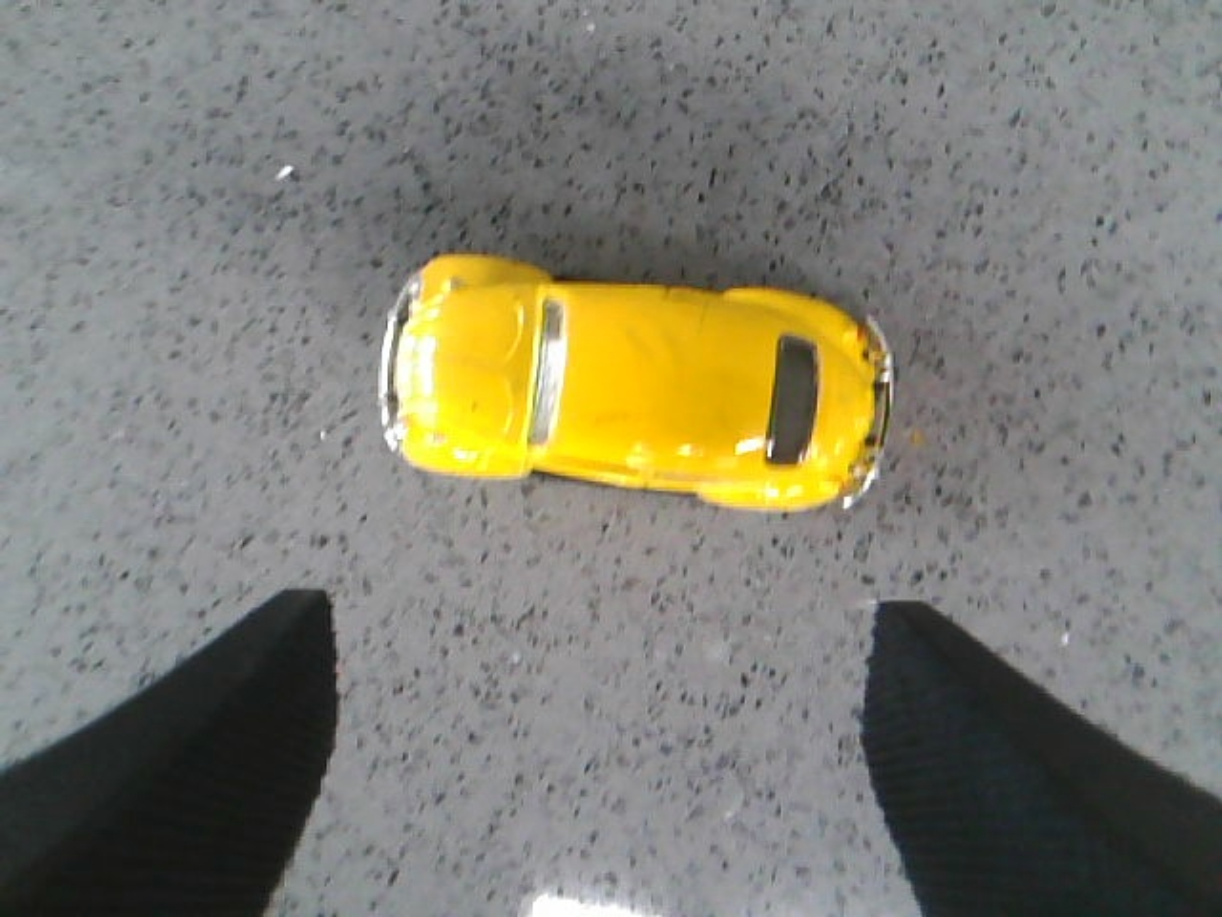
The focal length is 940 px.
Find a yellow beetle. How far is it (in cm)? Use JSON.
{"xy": [642, 390], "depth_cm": 18.3}
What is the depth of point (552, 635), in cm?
22.3
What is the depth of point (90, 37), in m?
0.232
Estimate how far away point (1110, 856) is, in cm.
6.8
